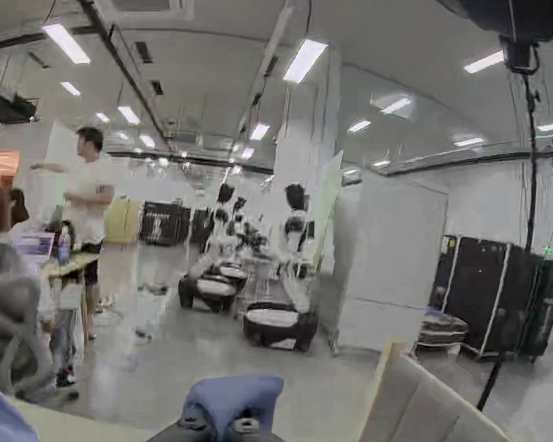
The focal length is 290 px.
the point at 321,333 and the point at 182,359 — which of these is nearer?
the point at 182,359

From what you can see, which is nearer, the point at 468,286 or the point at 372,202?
the point at 372,202

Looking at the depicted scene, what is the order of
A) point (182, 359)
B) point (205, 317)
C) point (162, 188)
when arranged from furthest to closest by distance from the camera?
point (162, 188) > point (205, 317) > point (182, 359)

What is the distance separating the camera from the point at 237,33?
5.217m

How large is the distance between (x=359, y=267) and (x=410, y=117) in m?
5.696

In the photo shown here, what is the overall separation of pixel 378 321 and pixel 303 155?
147.24 inches

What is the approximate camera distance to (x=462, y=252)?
11.666 ft

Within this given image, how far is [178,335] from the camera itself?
7.957ft

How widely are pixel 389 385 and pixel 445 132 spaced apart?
314.70 inches

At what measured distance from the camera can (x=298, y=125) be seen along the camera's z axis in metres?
5.690

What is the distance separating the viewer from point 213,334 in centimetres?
261.4

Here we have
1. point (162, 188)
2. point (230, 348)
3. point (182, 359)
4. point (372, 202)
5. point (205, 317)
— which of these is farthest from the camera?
point (162, 188)

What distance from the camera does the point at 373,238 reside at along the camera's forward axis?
2.727 metres

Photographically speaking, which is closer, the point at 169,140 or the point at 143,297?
the point at 143,297

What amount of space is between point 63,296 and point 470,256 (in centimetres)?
423.3

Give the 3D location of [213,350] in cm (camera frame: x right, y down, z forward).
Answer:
(-51.6, 109.2, 225.7)

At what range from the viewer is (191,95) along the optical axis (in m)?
7.541

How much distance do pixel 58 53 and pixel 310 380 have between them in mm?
7583

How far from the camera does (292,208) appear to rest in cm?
275.8

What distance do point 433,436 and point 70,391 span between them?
1.657m

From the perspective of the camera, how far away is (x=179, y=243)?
7.202 metres

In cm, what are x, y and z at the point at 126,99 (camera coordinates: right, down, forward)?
(-350.1, -314.8, 625.7)

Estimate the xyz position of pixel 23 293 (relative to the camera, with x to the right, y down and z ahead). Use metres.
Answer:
(-0.790, 0.194, 0.664)
